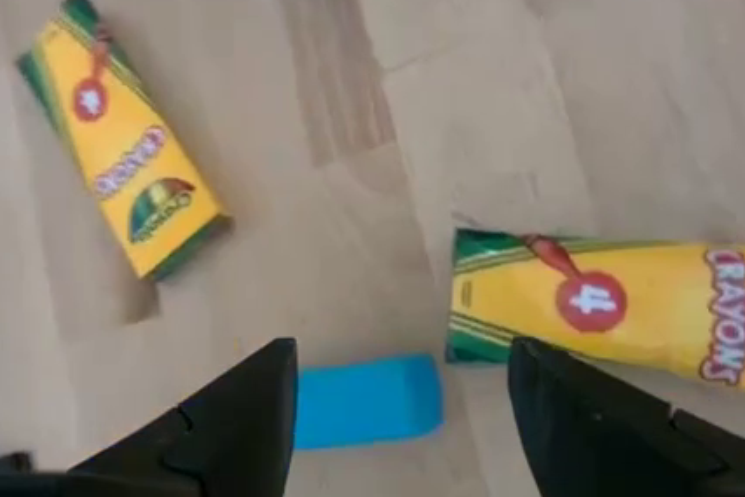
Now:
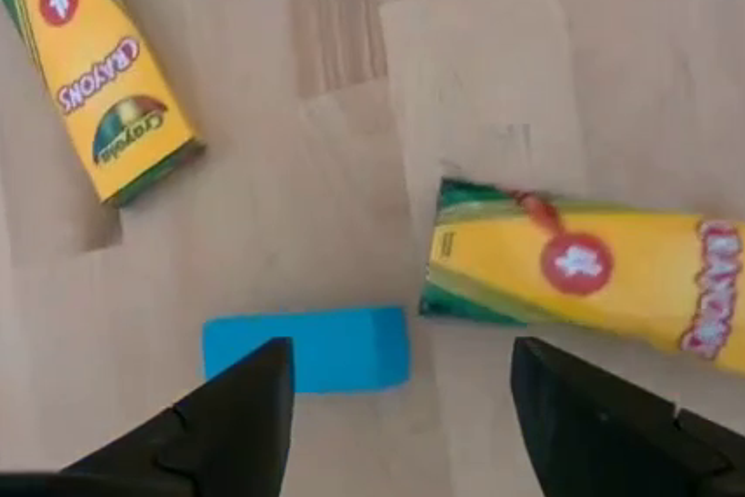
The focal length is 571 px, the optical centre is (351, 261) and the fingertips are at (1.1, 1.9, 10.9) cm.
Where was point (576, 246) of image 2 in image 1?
[589, 285]
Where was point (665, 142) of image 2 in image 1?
[666, 177]
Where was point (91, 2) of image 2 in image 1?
[119, 99]
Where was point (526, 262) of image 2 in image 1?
[542, 304]
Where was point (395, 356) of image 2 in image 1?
[427, 402]
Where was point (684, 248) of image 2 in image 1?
[694, 277]
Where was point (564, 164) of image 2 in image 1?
[571, 207]
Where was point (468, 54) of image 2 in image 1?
[469, 113]
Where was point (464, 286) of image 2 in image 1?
[487, 332]
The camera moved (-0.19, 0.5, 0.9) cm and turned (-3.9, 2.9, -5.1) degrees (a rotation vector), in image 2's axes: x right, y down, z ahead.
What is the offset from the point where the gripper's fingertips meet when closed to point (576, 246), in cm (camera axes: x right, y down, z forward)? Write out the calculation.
Match in image 1: (589, 285)
Lens distortion: small
Corrected for the turn = (589, 285) rotated by (3.9, -2.9, 5.1) degrees = (554, 265)
Parallax in x = 554 - 576 = -22 px
Pixels from centre = 554 - 351 = 203 px
Depth = (focal length × move right - pixels from centre × move ahead) / parallax = (571 × (-0.19) - 203 × 0.9) / (-22) = (-108.49 - 182.7) / (-22) = -291.19 / (-22) = 13.2 cm
Right of the camera = (x - centre x) × depth / focal length = (576 - 351) × 13.2 / 571 = 5.2 cm
Down from the camera = (y - centre y) × depth / focal length = (246 - 261) × 13.2 / 571 = -0.3 cm
From the fingertips = (right, down, depth) - fingertips = (5.2, -0.3, 13.2) - (1.1, 1.9, 10.9) = (4.1, -2.2, 2.3) cm
Between the fingers? no
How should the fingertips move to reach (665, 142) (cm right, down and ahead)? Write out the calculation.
Match in image 1: (666, 177)
Lens distortion: small
Corrected for the turn = (666, 177) rotated by (3.9, -2.9, 5.1) degrees = (640, 166)
Parallax in x = 640 - 665 = -25 px
Pixels from centre = 640 - 351 = 289 px
Depth = (focal length × move right - pixels from centre × move ahead) / parallax = (571 × (-0.19) - 289 × 0.9) / (-25) = (-108.49 - 260.1) / (-25) = -368.59 / (-25) = 14.7 cm
Right of the camera = (x - centre x) × depth / focal length = (665 - 351) × 14.7 / 571 = 8.1 cm
Down from the camera = (y - centre y) × depth / focal length = (142 - 261) × 14.7 / 571 = -3.1 cm
From the fingertips = (right, down, depth) - fingertips = (8.1, -3.1, 14.7) - (1.1, 1.9, 10.9) = (7.0, -5.0, 3.8) cm
Between the fingers? no
